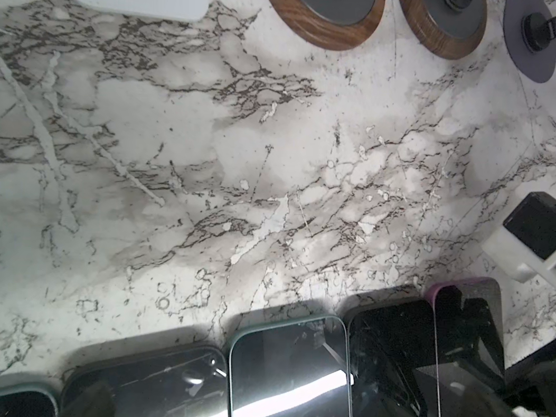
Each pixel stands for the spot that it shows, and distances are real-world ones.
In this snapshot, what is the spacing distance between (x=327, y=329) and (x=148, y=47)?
0.172 metres

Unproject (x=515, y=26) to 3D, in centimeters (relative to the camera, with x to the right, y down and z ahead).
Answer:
(21.4, -15.3, 31.2)

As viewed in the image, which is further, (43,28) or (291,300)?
(291,300)

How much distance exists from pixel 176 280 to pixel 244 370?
56mm

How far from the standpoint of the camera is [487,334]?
263 mm

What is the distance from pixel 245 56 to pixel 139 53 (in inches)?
2.25

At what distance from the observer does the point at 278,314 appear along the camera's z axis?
0.668 ft

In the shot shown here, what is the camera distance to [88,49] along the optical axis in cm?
16.8

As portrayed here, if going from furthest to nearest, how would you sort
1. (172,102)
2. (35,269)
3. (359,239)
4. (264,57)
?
(359,239) > (264,57) > (172,102) > (35,269)

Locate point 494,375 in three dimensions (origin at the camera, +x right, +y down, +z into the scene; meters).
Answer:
(0.160, 0.115, 0.261)

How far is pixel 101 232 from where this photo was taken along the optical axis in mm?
167

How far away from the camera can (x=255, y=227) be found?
0.200 meters

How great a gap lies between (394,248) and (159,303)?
0.506 ft

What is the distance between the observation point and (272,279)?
203 mm

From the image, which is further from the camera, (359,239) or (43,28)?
(359,239)

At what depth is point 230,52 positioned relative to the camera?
19.8 cm

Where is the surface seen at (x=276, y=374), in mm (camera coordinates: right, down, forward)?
(-1, 83, 191)

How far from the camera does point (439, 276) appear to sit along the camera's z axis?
25.9 centimetres

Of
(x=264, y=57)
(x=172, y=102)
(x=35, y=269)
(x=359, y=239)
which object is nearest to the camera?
(x=35, y=269)

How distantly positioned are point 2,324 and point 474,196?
0.304 meters

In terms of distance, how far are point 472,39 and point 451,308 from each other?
0.638ft

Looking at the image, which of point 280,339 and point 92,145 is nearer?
point 92,145

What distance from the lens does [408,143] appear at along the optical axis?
252 mm
